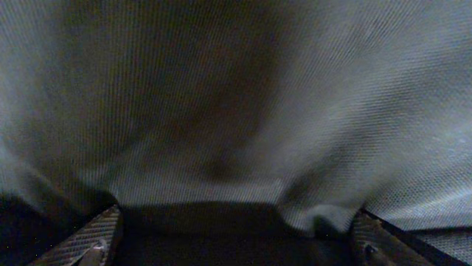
Using the gripper's own axes, the move from the fingertips to the garment located at <218, 113> is 0.005 m to the left, 0.044 m up and 0.001 m forward.
